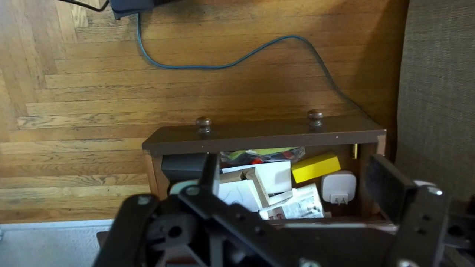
Moving sideways, through which edge could the white charger leave the frame only after the longer trip: left or right?
Left
Suppose the white charger and a cup placed at the exact middle of the image trade positions. Which way does the cup travel, left or right?
Right
